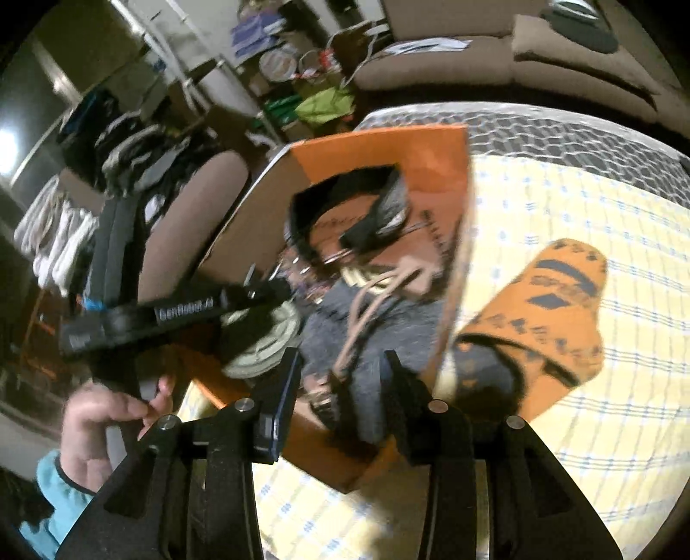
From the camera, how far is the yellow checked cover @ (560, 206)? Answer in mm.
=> Close to 211 mm.
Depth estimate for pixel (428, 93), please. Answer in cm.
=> Depth: 73.9 cm.
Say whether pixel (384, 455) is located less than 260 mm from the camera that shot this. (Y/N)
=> Y
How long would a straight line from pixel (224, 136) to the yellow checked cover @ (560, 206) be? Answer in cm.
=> The distance is about 89.6 cm.
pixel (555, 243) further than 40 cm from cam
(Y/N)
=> N
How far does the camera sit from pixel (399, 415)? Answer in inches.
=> 3.1 in from the camera.
